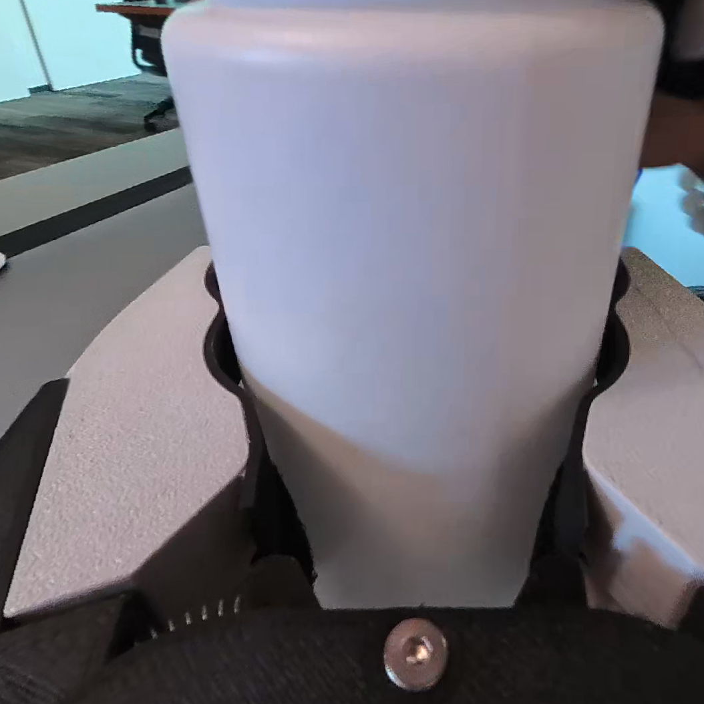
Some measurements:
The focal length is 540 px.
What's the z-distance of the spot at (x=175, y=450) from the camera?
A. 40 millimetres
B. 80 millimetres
B.
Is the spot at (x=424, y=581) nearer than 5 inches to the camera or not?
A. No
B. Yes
B.
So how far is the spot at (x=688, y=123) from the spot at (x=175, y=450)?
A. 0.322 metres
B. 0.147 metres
B.
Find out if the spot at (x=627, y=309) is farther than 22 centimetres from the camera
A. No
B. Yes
A.
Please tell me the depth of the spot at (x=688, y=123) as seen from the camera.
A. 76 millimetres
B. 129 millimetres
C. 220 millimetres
B.
